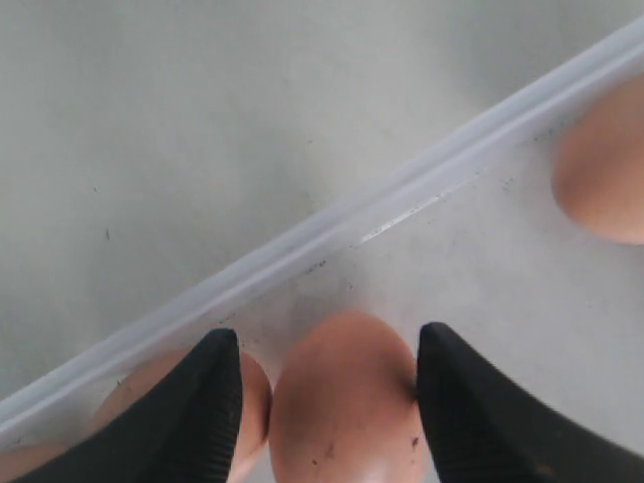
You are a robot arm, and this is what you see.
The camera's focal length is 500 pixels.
Question: Say which is more distant from the camera: the surface at (x=341, y=451) or the surface at (x=308, y=97).
Answer: the surface at (x=308, y=97)

Question: Which is closer: the surface at (x=635, y=128), the surface at (x=222, y=232)?
Answer: the surface at (x=635, y=128)

Question: Along the viewing direction, how far away is the surface at (x=528, y=374)?
Answer: 161 mm

Question: How far is the surface at (x=563, y=64) from where the picture was taken?
Answer: 161 mm

